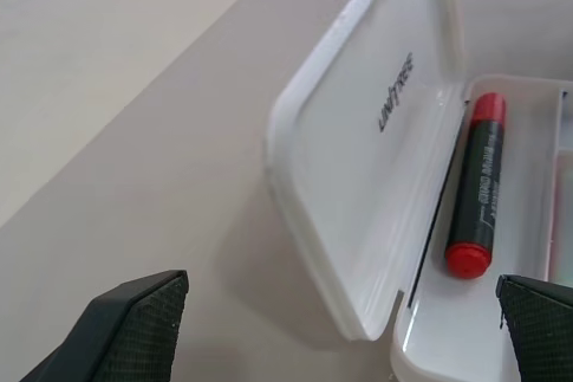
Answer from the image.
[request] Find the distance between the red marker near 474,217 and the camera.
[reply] It's 17.8 cm away.
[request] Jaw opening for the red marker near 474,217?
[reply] About 1.5 cm.
